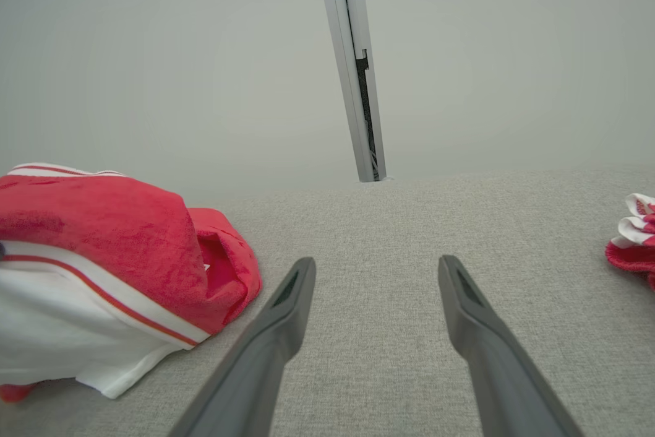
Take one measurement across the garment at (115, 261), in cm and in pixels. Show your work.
True span ≈ 13.4 cm
Edges: (103, 394), (124, 176)
Apparent span = √((124 - 103)² + (394 - 176)²) = 219 px
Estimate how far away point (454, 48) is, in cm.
53.8
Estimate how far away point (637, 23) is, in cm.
48.8
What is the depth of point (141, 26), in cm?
54.9
